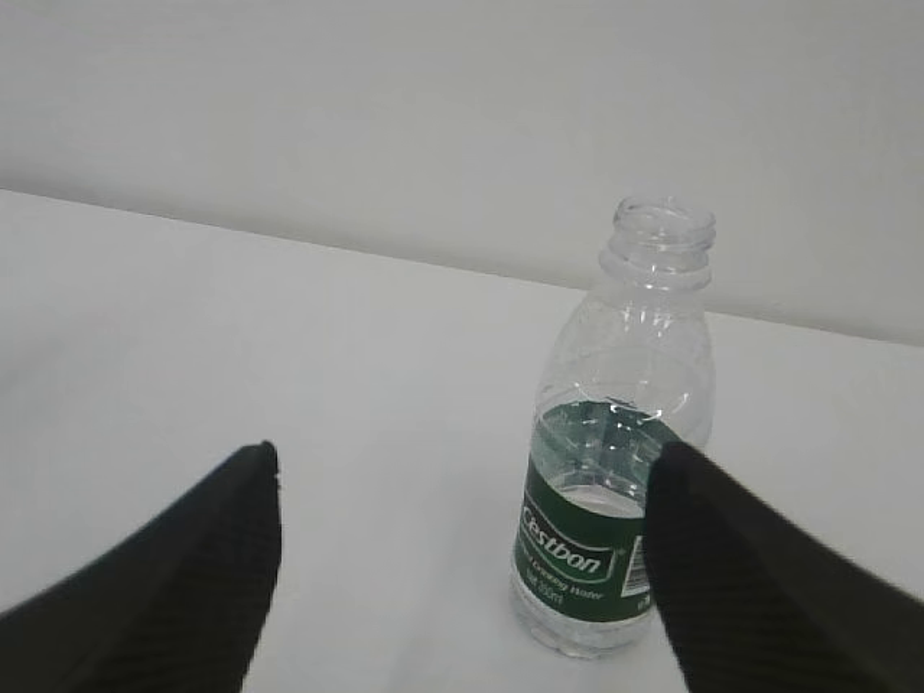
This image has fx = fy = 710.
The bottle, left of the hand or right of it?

Right.

